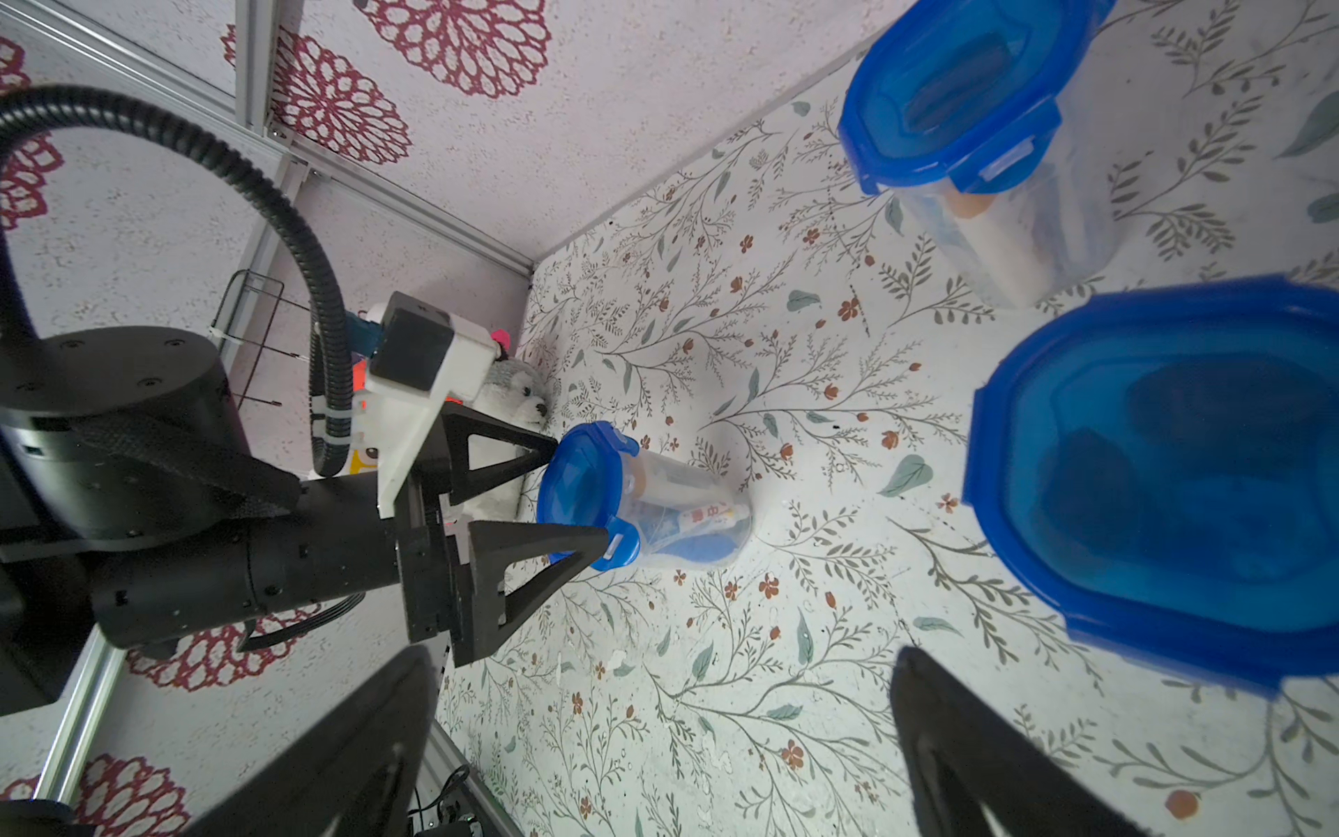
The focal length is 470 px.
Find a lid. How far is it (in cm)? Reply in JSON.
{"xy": [1151, 489], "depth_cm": 12.3}
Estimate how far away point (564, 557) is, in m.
0.243
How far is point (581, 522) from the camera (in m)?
0.277
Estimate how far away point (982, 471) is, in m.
0.141
